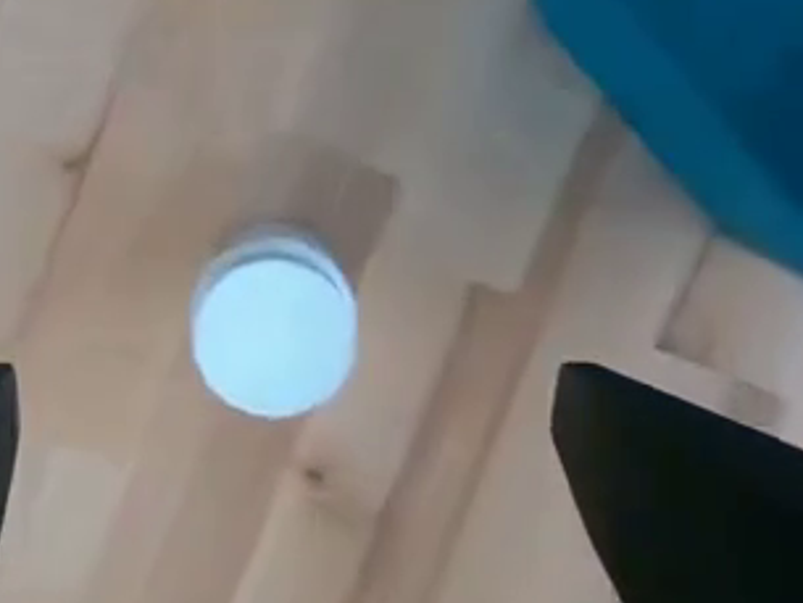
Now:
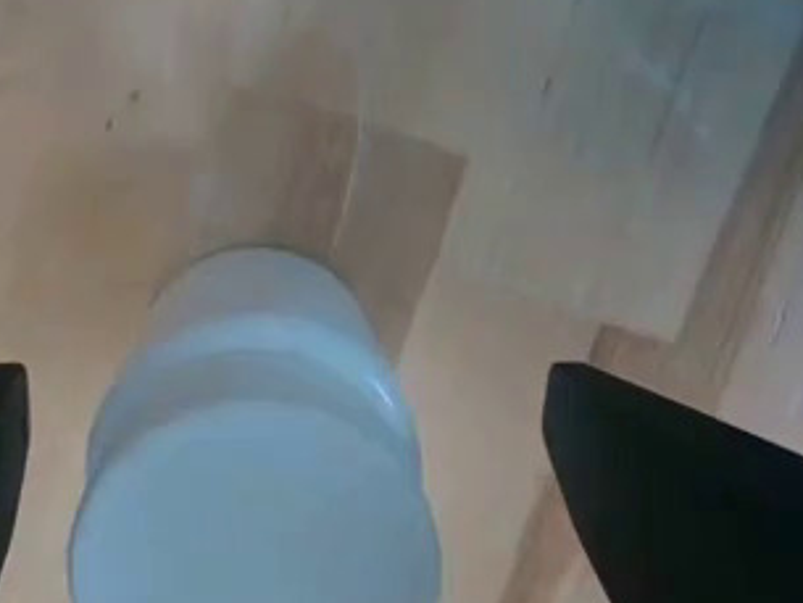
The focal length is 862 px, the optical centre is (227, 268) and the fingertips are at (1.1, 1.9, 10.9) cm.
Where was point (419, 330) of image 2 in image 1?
[369, 276]
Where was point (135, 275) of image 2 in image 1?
[206, 233]
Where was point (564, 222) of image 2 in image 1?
[455, 222]
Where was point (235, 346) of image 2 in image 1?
[273, 250]
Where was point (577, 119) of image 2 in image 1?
[465, 165]
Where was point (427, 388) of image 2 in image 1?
[372, 311]
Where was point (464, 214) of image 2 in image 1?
[400, 213]
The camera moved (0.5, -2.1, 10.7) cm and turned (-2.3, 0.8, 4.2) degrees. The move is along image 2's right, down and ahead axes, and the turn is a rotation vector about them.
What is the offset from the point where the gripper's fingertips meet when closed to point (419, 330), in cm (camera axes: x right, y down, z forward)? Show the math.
In image 1: (369, 276)
Lens distortion: small
Without the rotation = (369, 276) rotated by (2.3, -0.8, -4.2) degrees = (356, 231)
Disparity in y = 231 - 330 = -99 px
Pixels from centre = 231 - 268 = -37 px
Depth = (focal length * move down - pixels from centre * move ahead) / disparity = (862 * (-2.1) - (-37) * 10.7) / (-99) = (-1810.2 - (-395.9)) / (-99) = -1414.3 / (-99) = 14.3 cm
Right of the camera = (x - centre x) * depth / focal length = (419 - 227) * 14.3 / 862 = 3.2 cm
Down from the camera = (y - centre y) * depth / focal length = (330 - 268) * 14.3 / 862 = 1.0 cm
Offset = (right, down, depth) - fingertips = (3.2, 1.0, 14.3) - (1.1, 1.9, 10.9) = (2.1, -0.9, 3.4) cm
Between the fingers? no
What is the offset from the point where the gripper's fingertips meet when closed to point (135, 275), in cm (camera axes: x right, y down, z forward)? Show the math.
In image 1: (206, 233)
Lens distortion: small
Without the rotation = (206, 233) rotated by (2.3, -0.8, -4.2) degrees = (190, 200)
Disparity in y = 200 - 275 = -75 px
Pixels from centre = 200 - 268 = -68 px
Depth = (focal length * move down - pixels from centre * move ahead) / disparity = (862 * (-2.1) - (-68) * 10.7) / (-75) = (-1810.2 - (-727.6)) / (-75) = -1082.6 / (-75) = 14.4 cm
Right of the camera = (x - centre x) * depth / focal length = (135 - 227) * 14.4 / 862 = -1.5 cm
Down from the camera = (y - centre y) * depth / focal length = (275 - 268) * 14.4 / 862 = 0.1 cm
Offset = (right, down, depth) - fingertips = (-1.5, 0.1, 14.4) - (1.1, 1.9, 10.9) = (-2.6, -1.8, 3.5) cm
Between the fingers? no
